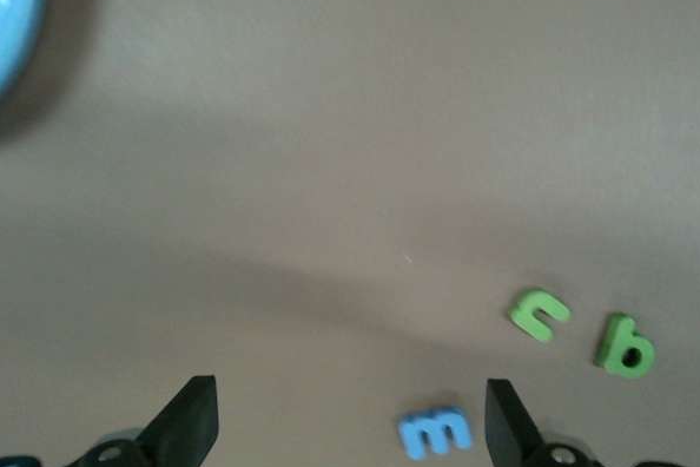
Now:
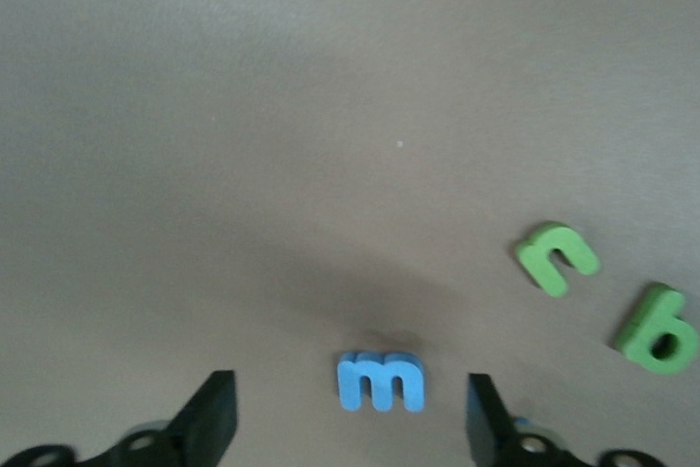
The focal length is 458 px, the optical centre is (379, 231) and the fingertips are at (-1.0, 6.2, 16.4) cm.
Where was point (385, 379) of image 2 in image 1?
[438, 430]
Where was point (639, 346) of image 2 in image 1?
[613, 360]
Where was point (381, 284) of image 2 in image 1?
[417, 359]
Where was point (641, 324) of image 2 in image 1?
[611, 345]
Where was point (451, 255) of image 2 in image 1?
[464, 327]
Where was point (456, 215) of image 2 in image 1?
[460, 298]
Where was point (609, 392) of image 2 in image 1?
[602, 398]
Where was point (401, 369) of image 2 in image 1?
[448, 419]
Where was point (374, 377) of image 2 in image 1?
[429, 430]
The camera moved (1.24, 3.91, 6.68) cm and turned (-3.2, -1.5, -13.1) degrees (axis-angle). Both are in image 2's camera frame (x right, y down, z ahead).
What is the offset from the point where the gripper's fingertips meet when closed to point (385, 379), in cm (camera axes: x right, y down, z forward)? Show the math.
Match in image 1: (438, 430)
Lens distortion: small
With the camera's turn undone = (438, 430) rotated by (3.2, 1.5, 13.1) degrees = (406, 410)
Parallax in y = 410 - 379 = 31 px
Pixels from centre = 410 - 231 = 179 px
Depth = (focal length * move down - pixels from centre * move ahead) / parallax = (458 * 3.91 - 179 * 6.68) / 31 = (1790.78 - 1195.72) / 31 = 595.06 / 31 = 19.2 cm
Right of the camera = (x - centre x) * depth / focal length = (385 - 379) * 19.2 / 458 = 0.3 cm
Down from the camera = (y - centre y) * depth / focal length = (379 - 231) * 19.2 / 458 = 6.2 cm
From the fingertips = (right, down, depth) - fingertips = (0.3, 6.2, 19.2) - (-1.0, 6.2, 16.4) = (1.3, 0.0, 2.8) cm
If I closed now, would that point be between the fingertips? no
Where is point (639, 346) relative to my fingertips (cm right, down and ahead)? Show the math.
Match in image 1: (613, 360)
Lens distortion: small
With the camera's turn undone = (613, 360) rotated by (3.2, 1.5, 13.1) degrees = (592, 385)
Parallax in x = 592 - 639 = -47 px
Pixels from centre = 592 - 379 = 213 px
Depth = (focal length * move right - pixels from centre * move ahead) / parallax = (458 * 1.24 - 213 * 6.68) / (-47) = (567.92 - 1422.84) / (-47) = -854.92 / (-47) = 18.2 cm
Right of the camera = (x - centre x) * depth / focal length = (639 - 379) * 18.2 / 458 = 10.3 cm
Down from the camera = (y - centre y) * depth / focal length = (346 - 231) * 18.2 / 458 = 4.6 cm
From the fingertips = (right, down, depth) - fingertips = (10.3, 4.6, 18.2) - (-1.0, 6.2, 16.4) = (11.3, -1.6, 1.8) cm
If I closed now, would that point be between the fingertips? no
